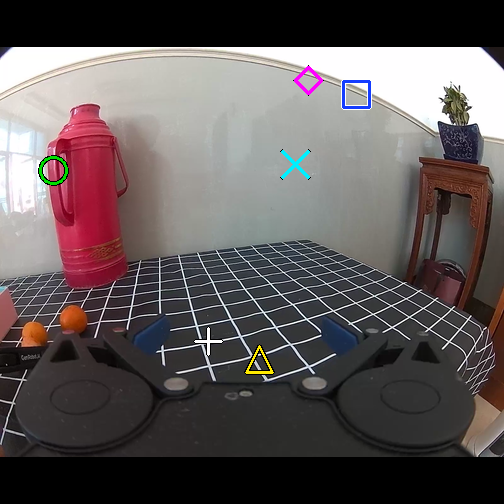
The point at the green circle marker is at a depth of 26.3 centimeters.
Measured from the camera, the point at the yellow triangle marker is 22.5 centimeters away.
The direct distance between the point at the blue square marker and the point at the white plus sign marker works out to 87.6 centimeters.
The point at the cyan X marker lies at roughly 60.7 centimeters from the camera.
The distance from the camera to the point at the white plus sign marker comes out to 25.3 centimeters.
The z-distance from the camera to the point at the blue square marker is 60.3 centimeters.
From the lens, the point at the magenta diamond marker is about 53.8 centimeters away.
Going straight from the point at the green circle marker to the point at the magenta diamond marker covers 69.9 centimeters.
